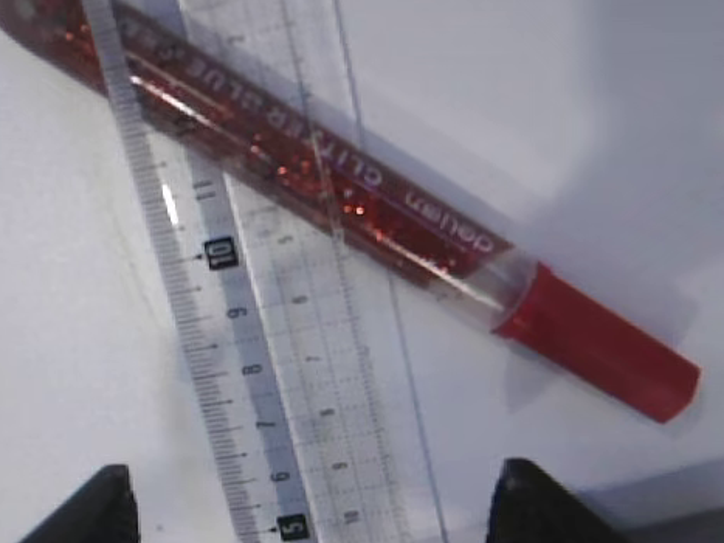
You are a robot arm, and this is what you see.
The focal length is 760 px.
Operator: Move the jaws to point at the red glue pen: how far each way? (in cm) Leave out the unit. Use signs: + is right and up.
Robot: +0, +5
Operator: Move the jaws to point at the ruler seen at column 261, row 290: how far each way? (in cm) Leave out the unit. Positive means right and up.
Robot: -1, +3
Operator: Tool tip moves 3.5 cm along its heading. Still short of the ruler seen at column 261, row 290 afterwards? (yes/no)
Robot: No
